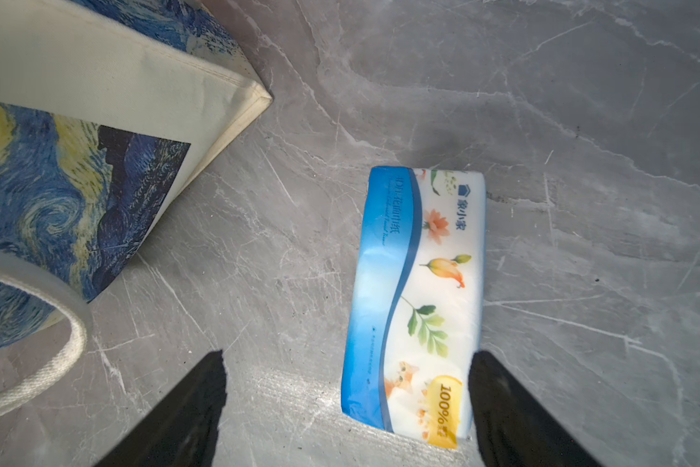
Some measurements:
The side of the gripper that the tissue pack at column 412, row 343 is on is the right.
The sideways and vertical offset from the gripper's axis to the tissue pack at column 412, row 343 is 3 centimetres right and 5 centimetres down.
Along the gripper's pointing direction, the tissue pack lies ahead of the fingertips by 5 centimetres.
